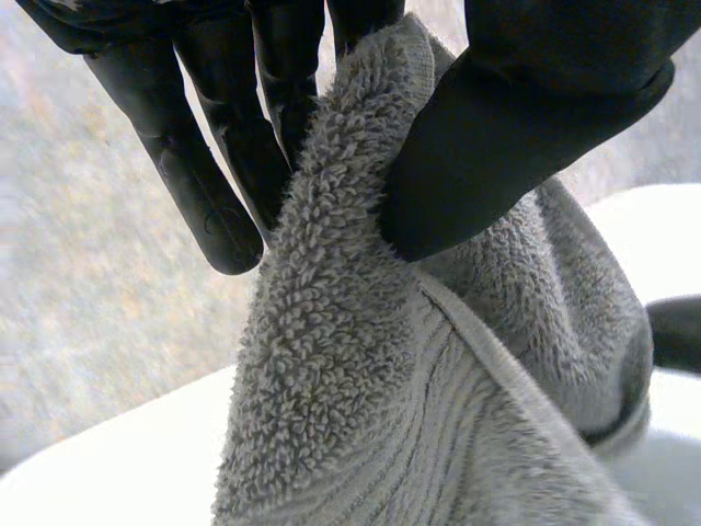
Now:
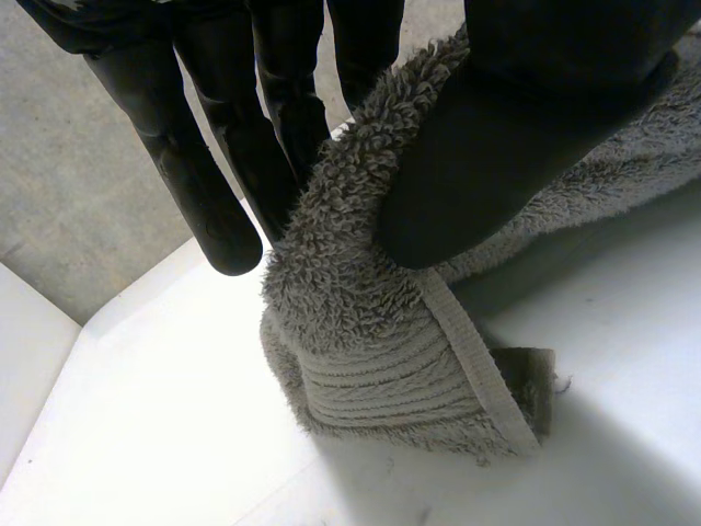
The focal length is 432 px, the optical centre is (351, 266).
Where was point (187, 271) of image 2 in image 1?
[127, 457]
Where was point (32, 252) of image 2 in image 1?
out of view
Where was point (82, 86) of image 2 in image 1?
[94, 252]
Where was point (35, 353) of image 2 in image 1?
out of view
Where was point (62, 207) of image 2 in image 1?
[31, 353]
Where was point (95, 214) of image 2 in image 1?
[61, 364]
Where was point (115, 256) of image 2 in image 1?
[65, 409]
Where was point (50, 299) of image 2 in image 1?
out of view
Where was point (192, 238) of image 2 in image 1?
[148, 405]
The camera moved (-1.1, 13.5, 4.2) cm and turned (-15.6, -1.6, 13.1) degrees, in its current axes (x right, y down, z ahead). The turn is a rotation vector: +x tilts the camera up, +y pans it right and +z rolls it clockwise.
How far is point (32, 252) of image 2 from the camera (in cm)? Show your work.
Match in image 1: out of view, so can't triangulate
Depth ≈ 60.3 cm
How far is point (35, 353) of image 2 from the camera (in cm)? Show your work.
Match in image 1: out of view, so can't triangulate
Depth ≈ 51.7 cm
